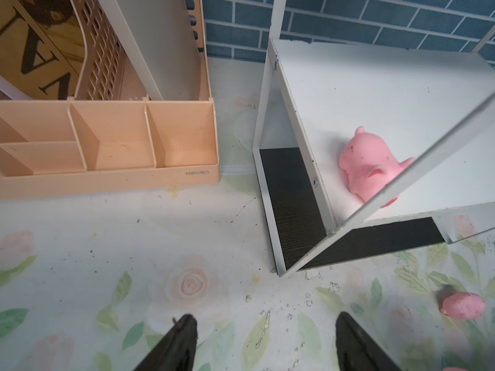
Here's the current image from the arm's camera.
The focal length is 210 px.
Please give the horizontal and the vertical move that line up the jaws with the pink pig located at [369, 165]. (in centimetres) Round it. Digits only. Count left and up as positive. -6, 5
Would moving the gripper 4 centimetres in its pointing direction leave it still before the pink pig located at [369, 165]? yes
